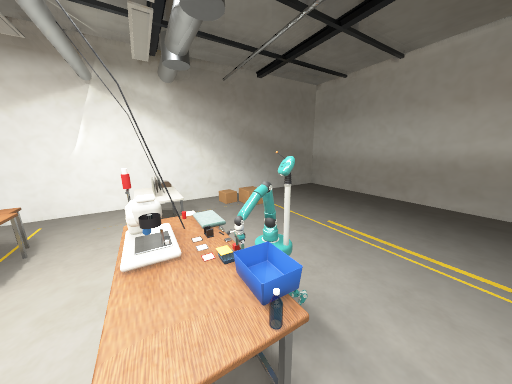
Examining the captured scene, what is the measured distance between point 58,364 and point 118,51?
631.4 cm

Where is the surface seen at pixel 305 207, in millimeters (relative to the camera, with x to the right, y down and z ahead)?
(1452, 455, 5567)

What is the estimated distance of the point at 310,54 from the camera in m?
5.629

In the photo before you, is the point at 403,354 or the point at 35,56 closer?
the point at 403,354

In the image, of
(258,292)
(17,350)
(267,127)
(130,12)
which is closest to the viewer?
(258,292)

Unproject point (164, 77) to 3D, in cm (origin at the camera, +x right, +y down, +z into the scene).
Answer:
(-242.3, -303.1, 502.3)

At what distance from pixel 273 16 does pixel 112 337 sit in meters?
5.452

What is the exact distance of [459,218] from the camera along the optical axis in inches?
181.49

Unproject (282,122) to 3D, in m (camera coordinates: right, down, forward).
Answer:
(1.101, -2.886, 7.879)

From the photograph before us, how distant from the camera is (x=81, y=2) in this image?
3314 mm

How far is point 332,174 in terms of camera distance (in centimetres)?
829.8

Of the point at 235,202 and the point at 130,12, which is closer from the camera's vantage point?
the point at 130,12

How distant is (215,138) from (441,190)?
22.813 ft

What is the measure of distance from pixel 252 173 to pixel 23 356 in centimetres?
661.9

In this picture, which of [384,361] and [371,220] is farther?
[371,220]

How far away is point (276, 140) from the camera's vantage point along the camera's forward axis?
789.6cm

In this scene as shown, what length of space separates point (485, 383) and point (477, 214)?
5.211m

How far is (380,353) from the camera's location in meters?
1.619

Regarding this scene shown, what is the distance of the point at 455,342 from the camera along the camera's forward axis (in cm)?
170.4

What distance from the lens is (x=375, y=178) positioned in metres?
6.779

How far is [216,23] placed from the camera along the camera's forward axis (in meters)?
4.188

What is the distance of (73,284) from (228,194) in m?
3.967

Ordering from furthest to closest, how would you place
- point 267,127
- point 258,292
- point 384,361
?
point 267,127 > point 384,361 > point 258,292
